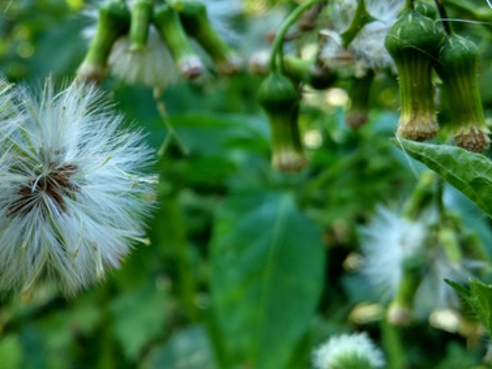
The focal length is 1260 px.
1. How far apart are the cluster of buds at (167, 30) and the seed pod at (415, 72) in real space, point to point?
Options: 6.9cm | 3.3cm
3.3cm
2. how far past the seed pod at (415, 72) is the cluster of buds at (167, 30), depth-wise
2.2cm.
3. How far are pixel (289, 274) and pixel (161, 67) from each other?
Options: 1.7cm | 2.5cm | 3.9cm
3.9cm
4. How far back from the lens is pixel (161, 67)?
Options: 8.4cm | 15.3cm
15.3cm
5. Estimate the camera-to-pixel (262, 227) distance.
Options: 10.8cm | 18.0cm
18.0cm
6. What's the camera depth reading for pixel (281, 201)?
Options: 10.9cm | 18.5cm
18.5cm
